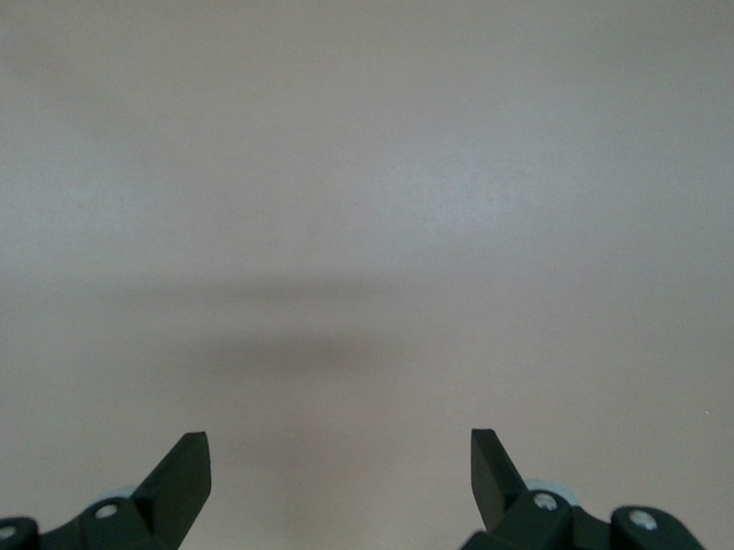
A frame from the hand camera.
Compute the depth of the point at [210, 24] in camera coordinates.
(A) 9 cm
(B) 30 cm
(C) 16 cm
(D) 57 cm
D
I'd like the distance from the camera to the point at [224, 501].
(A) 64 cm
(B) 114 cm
A
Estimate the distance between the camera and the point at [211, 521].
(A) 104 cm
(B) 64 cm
B
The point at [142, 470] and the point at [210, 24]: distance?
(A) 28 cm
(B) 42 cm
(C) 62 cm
C
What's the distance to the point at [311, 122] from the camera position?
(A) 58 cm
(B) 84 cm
A
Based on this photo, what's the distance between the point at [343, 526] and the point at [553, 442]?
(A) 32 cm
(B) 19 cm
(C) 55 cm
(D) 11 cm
A
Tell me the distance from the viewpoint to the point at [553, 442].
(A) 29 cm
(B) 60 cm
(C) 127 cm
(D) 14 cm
B
